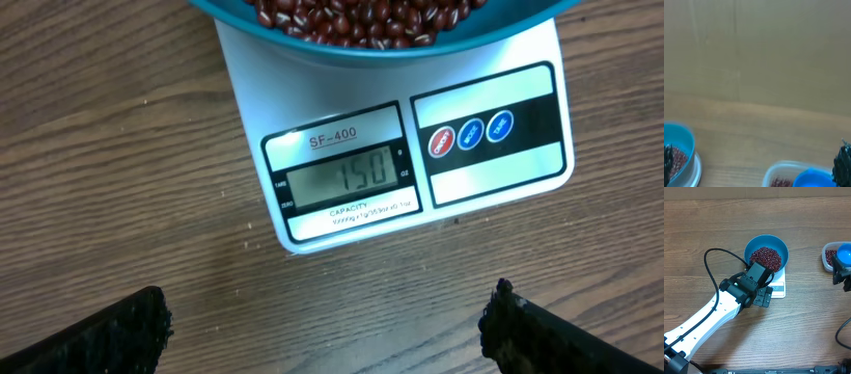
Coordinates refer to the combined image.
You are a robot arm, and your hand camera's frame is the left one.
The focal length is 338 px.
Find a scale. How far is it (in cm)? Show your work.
Location: (416, 135)
Edge pixels: (248, 141), (561, 62)
Apparent size = √((561 - 248)² + (141 - 62)²) = 323 px
Real size ≈ 15.2 cm
Depth = focal length · real size / apparent size = 338 · 15.2 / 323 = 15.9 cm
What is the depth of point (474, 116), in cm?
16.0
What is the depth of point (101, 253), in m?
0.188
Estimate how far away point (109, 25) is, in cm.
18.0
